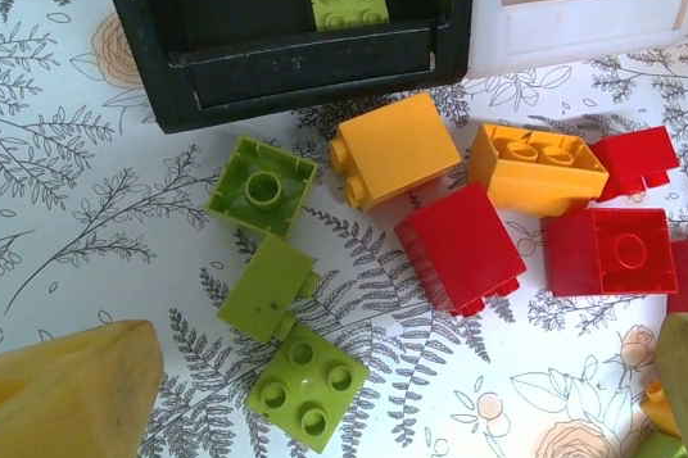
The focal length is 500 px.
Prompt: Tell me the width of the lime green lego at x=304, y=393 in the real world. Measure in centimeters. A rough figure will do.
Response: around 3cm

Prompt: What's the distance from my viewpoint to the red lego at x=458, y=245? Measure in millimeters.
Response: around 184mm

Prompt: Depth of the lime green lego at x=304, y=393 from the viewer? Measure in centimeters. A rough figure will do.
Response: around 17cm

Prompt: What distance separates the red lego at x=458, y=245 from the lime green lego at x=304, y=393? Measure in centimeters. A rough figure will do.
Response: around 7cm

